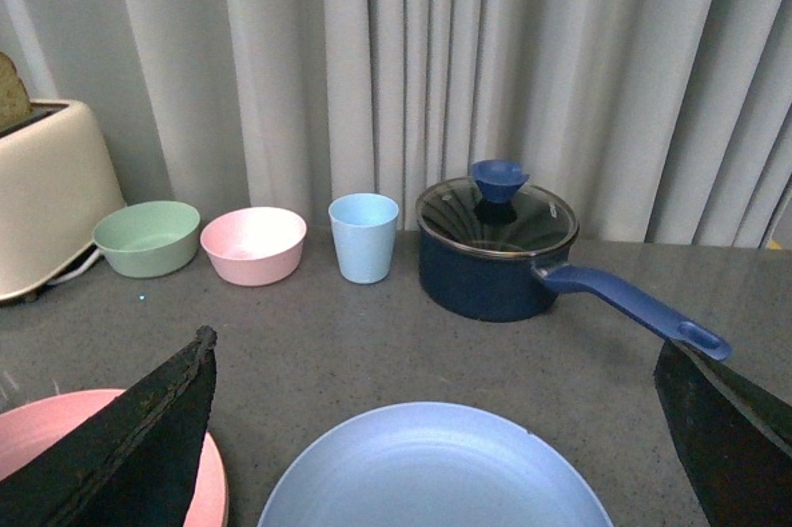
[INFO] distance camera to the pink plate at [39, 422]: 39.3 centimetres
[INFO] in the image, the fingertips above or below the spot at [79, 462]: above
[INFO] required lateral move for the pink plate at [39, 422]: left
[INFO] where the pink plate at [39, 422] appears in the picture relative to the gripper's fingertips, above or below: below
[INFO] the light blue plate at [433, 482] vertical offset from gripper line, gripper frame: down: 27.2 centimetres
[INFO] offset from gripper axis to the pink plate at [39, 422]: left: 26.8 centimetres, then down: 24.8 centimetres
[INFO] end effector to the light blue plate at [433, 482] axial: 16.3 centimetres
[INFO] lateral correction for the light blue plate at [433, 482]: right
